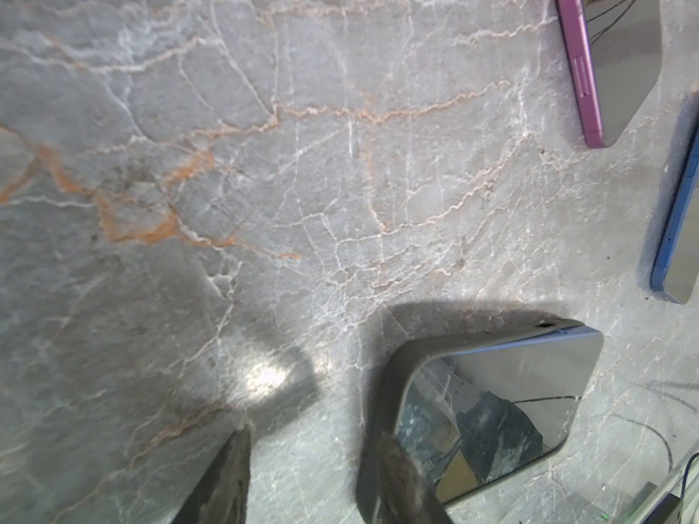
Where does the dark grey phone case at (391, 376) sit laterally compared with the fingertips?
Right 30 millimeters.
What is the remaining forward travel for the fingers to reach the dark grey phone case at (391, 376)?
24 millimeters.
